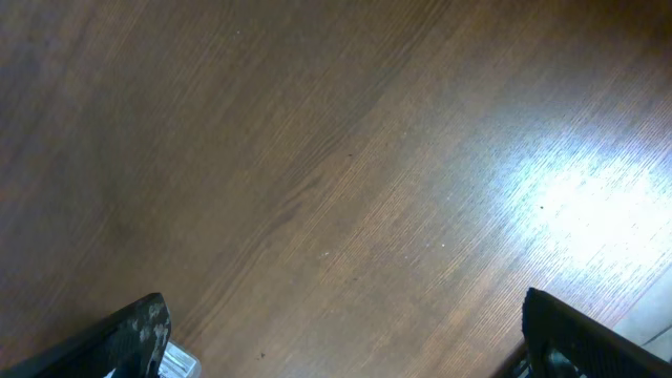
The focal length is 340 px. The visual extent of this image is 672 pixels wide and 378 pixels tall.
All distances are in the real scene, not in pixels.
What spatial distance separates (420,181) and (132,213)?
34.8 centimetres

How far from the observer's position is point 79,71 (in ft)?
1.314

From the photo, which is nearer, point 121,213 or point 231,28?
point 231,28

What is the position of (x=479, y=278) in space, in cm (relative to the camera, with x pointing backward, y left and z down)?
(-39.9, -17.2, 10.7)

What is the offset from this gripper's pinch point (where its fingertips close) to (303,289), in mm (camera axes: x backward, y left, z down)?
(-317, 35, 88)

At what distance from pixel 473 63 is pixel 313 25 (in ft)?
0.598

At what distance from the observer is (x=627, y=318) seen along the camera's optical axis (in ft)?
1.291

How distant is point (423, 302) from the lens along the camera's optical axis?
15.97 inches

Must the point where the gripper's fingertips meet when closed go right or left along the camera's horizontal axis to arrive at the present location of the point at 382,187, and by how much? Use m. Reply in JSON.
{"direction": "right", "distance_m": 0.058}

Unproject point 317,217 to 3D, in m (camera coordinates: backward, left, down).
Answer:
(-0.402, 0.018, 0.035)

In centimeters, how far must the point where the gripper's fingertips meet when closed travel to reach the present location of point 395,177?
31.0

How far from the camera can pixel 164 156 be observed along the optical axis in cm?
40.4

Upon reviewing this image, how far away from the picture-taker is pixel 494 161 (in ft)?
1.262

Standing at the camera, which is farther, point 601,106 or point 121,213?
point 121,213

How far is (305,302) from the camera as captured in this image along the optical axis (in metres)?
0.413

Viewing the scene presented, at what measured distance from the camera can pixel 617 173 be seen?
37.8 centimetres

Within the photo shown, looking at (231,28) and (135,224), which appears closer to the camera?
(231,28)

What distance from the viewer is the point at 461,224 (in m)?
0.394

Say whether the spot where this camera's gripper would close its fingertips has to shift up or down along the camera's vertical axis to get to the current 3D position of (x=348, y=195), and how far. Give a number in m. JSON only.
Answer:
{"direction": "up", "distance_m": 0.025}

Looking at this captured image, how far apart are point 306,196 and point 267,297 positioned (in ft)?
0.439

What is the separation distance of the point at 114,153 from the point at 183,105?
0.104 metres

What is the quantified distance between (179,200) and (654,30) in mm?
561

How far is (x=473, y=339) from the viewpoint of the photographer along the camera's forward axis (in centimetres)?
40.7

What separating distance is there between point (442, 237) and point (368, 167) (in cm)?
12.0

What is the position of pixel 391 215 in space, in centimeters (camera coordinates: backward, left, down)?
(-39.7, -6.8, 3.3)
